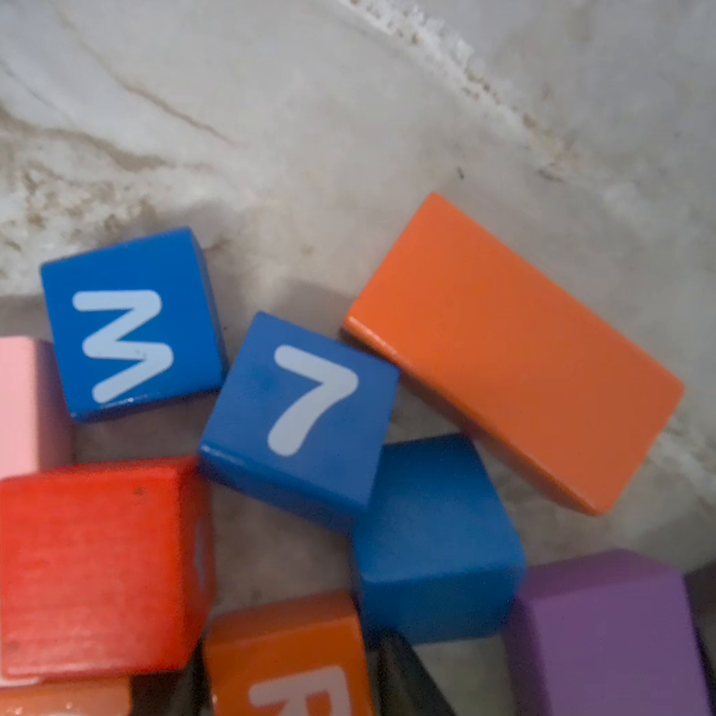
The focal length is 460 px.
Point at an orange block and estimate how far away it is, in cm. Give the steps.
Position in the image: (507, 354)
Edges: (383, 260), (643, 459)
Size in the image = √((643 − 383)² + (459 − 260)²) = 327 px
True size ≈ 5.9 cm
Distance = focal length × true size / size in the image = 460 × 5.9 / 327 = 8.3 cm
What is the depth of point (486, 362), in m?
0.09
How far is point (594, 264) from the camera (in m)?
0.10
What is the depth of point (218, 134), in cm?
10.3
